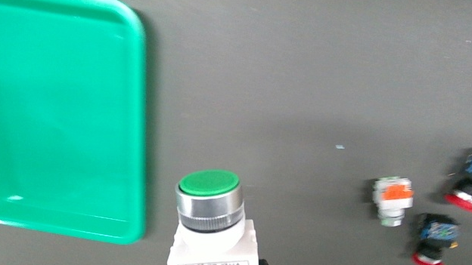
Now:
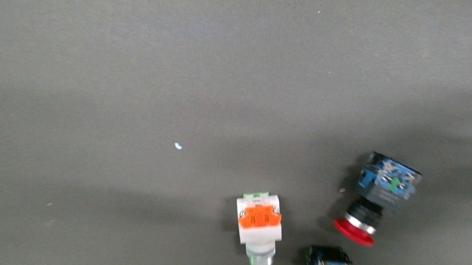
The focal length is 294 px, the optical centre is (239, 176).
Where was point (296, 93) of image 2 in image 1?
[422, 110]
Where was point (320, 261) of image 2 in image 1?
[434, 223]
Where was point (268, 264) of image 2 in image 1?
[398, 224]
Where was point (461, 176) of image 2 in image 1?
out of view
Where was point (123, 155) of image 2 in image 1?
[302, 154]
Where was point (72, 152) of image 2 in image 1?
[269, 154]
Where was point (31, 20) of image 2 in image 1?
[258, 76]
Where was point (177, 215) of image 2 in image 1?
[332, 192]
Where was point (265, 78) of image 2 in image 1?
[402, 102]
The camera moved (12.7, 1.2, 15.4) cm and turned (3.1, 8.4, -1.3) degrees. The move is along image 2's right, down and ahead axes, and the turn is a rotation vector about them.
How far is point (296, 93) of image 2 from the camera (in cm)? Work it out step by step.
Same point in image 1: (422, 110)
Lens distortion: small
Corrected for the turn = (422, 110) rotated by (-3.1, -8.4, 1.3) degrees = (367, 134)
Shift in x = 367 - 296 = 71 px
Pixels from centre = 367 - 239 = 128 px
Depth = (focal length · move right - pixels from centre · move ahead) / shift = (294 · 12.7 - 128 · 15.4) / 71 = (3733.8 - 1971.2) / 71 = 1762.6 / 71 = 24.8 cm
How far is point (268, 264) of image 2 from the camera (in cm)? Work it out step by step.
Same point in image 1: (398, 224)
Lens distortion: small
Corrected for the turn = (398, 224) rotated by (-3.1, -8.4, 1.3) degrees = (346, 240)
Shift in x = 346 - 268 = 78 px
Pixels from centre = 346 - 239 = 107 px
Depth = (focal length · move right - pixels from centre · move ahead) / shift = (294 · 12.7 - 107 · 15.4) / 78 = (3733.8 - 1647.8) / 78 = 2086 / 78 = 26.7 cm
